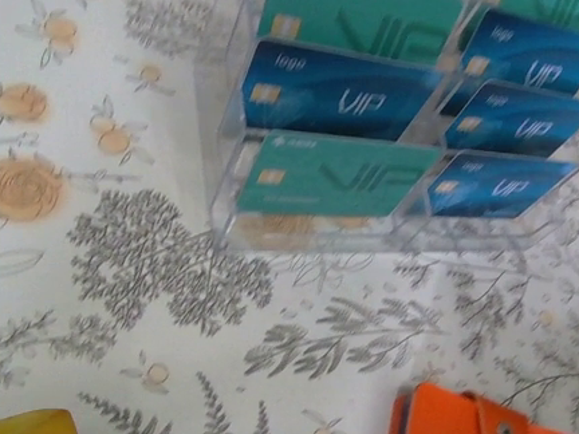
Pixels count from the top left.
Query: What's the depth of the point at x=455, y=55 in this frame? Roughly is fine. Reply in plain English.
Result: The point at x=455, y=55 sits about 24cm away.
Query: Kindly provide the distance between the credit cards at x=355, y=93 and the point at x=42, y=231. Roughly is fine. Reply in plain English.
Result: I'd say 14cm.
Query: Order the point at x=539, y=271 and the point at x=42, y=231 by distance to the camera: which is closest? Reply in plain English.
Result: The point at x=42, y=231 is closer to the camera.
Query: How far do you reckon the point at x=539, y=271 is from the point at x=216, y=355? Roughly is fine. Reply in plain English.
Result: Straight line: 21cm.
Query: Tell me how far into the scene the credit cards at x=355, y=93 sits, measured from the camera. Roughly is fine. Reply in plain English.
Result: The depth is 22cm.
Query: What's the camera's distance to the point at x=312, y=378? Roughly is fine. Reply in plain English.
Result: 23cm.
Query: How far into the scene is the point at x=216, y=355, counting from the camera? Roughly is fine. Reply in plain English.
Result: 21cm.
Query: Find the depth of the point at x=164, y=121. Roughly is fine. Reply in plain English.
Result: That's 25cm.
